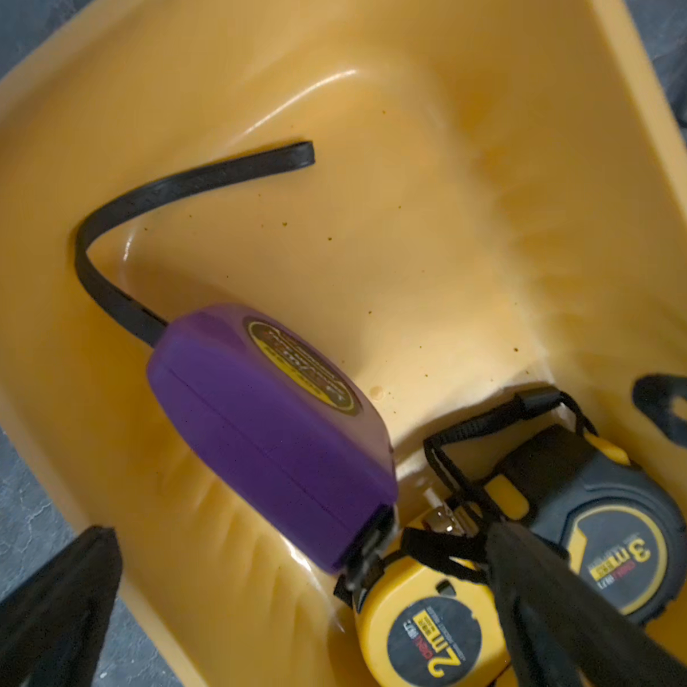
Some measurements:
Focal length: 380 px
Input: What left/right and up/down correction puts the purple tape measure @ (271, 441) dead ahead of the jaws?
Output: 0.5 cm left and 2.7 cm up.
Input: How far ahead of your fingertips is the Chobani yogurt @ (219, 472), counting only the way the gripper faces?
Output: There isn't a Chobani yogurt in this view.
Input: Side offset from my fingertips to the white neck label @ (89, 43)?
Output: I can't spot any white neck label.
